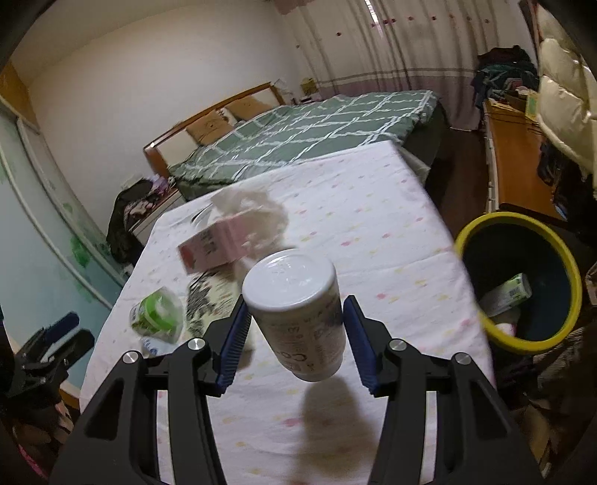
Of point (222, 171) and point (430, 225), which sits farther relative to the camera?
point (222, 171)

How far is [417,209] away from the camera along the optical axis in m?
0.270

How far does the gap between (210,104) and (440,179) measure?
2533 mm

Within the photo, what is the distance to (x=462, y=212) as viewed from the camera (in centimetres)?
123.0

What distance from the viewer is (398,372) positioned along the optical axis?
0.061 metres

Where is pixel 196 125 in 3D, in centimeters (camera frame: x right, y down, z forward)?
(-106.8, -127.5, 205.3)

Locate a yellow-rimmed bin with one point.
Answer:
(520, 281)

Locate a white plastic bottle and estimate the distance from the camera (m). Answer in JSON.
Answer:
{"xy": [298, 309], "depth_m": 0.093}

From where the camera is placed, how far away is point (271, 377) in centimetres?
18.3

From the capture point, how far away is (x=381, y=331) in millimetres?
84

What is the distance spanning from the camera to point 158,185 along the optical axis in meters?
1.852

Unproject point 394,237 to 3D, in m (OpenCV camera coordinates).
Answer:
(0.116, -0.008, 0.254)

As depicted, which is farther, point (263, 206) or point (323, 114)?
point (323, 114)

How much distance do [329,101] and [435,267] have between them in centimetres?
223.2

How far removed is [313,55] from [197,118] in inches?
75.43

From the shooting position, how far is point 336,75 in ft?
8.320

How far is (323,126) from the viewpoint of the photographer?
4.540ft

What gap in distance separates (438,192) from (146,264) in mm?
1781

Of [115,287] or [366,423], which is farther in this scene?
[115,287]
